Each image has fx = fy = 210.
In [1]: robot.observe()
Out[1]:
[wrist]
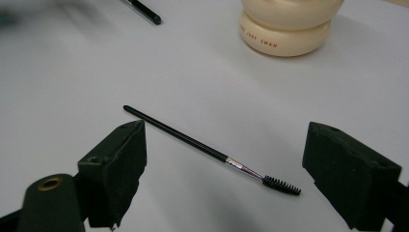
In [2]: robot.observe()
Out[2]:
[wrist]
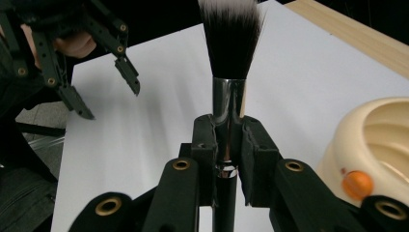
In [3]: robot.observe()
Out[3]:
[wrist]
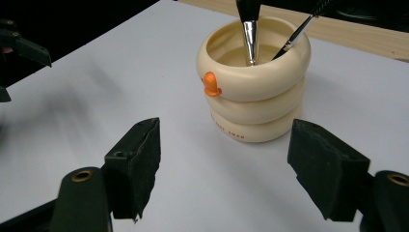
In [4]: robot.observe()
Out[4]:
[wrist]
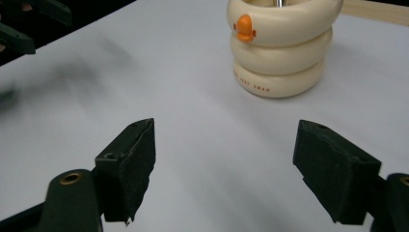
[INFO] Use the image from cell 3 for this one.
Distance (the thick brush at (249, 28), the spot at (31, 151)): 35.4 cm.
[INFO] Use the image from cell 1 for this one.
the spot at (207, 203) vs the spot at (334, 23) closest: The spot at (207, 203).
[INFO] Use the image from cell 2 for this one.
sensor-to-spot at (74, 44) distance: 22.0 cm.
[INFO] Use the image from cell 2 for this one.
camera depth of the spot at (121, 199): 5.8 cm.
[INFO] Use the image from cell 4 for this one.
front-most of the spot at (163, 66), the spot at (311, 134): The spot at (311, 134).
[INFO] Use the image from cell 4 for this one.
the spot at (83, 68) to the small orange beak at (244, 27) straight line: 32.0 cm.
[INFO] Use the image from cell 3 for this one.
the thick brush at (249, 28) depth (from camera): 20.2 cm.
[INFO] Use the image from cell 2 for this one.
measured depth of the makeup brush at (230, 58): 8.0 cm.
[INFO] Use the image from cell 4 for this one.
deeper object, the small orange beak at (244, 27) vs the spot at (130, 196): The small orange beak at (244, 27).
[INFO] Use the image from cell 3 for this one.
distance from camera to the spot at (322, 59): 29.1 cm.
